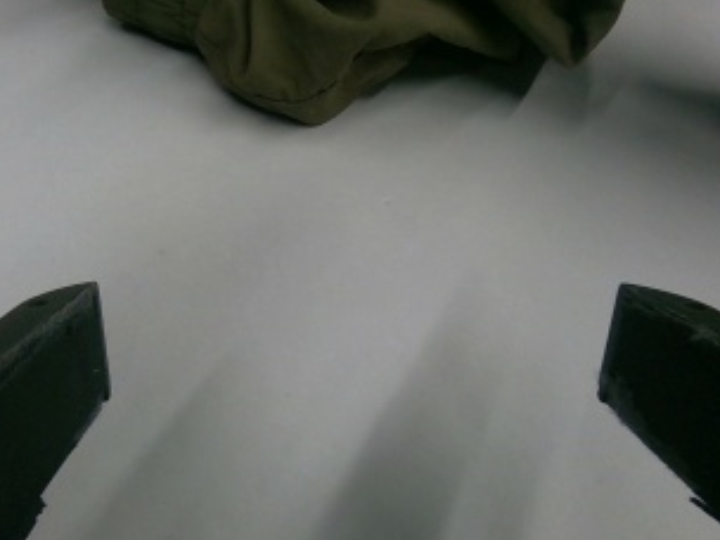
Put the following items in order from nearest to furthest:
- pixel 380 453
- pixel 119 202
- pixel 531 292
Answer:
1. pixel 380 453
2. pixel 119 202
3. pixel 531 292

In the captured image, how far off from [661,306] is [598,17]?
0.610ft

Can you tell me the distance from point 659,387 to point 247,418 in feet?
0.283

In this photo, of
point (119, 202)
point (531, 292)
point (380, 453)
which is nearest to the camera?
point (380, 453)

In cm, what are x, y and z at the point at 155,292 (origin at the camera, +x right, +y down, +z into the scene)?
(-5.6, 0.6, 13.6)

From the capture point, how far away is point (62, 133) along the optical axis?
0.158 meters

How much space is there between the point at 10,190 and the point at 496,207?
0.159 meters

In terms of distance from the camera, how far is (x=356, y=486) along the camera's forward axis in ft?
0.403

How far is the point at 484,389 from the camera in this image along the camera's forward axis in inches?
5.78

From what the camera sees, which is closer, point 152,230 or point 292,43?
point 152,230

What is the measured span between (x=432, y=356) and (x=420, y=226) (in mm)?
48

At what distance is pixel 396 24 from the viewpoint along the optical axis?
177 millimetres

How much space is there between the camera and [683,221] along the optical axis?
21.2 centimetres

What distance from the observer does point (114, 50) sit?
0.187m

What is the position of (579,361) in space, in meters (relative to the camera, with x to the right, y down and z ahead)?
(0.065, 0.027, 0.161)

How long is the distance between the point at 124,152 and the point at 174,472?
10.3 centimetres

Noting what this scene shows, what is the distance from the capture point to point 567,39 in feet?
0.736

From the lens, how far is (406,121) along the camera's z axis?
20.5 centimetres

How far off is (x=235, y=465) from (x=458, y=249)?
0.098 m

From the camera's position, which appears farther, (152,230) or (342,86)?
(342,86)

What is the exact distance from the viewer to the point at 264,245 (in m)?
0.155

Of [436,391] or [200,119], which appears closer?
[436,391]

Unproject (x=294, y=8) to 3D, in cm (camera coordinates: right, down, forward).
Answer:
(-2.1, -8.3, 16.0)
